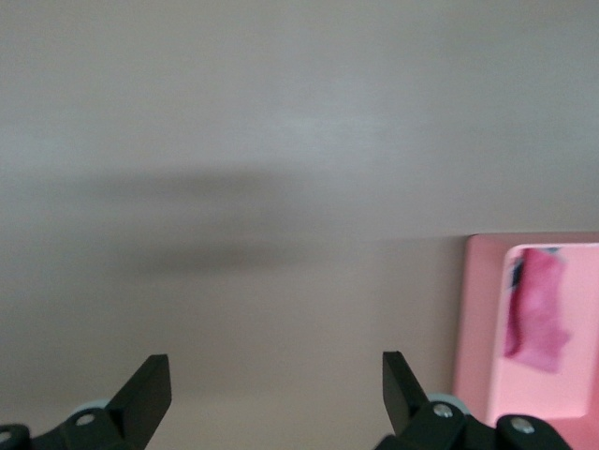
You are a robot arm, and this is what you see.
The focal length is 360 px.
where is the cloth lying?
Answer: the cloth is inside the plastic bin.
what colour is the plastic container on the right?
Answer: pink
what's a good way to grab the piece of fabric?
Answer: pinch a fold of it from above and lift it up slowly.
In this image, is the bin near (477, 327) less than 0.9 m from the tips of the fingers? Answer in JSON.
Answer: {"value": true}
